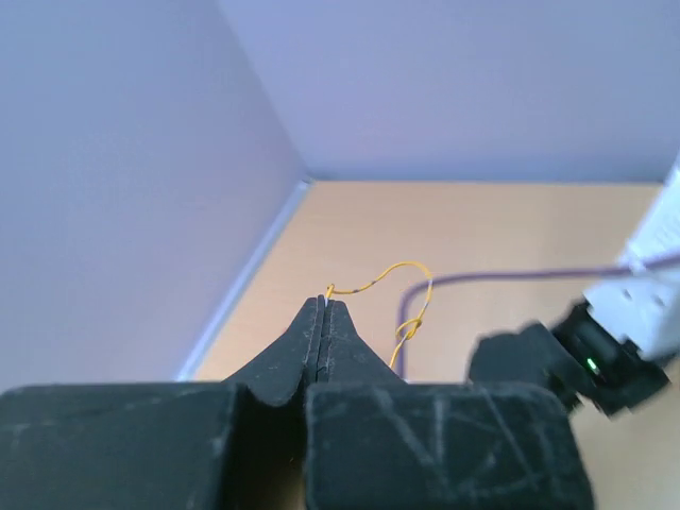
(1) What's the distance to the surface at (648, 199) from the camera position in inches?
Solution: 26.3 inches.
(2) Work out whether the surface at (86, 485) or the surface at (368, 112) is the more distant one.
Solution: The surface at (368, 112).
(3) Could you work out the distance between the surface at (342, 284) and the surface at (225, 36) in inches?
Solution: 19.7 inches.
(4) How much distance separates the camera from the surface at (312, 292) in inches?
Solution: 31.4 inches.
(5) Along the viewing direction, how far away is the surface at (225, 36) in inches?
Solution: 29.6 inches.
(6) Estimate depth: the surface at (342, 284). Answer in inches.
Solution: 30.9 inches.
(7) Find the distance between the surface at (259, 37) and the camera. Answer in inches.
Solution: 31.1 inches.
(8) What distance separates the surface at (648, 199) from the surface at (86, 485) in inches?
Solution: 32.7 inches.
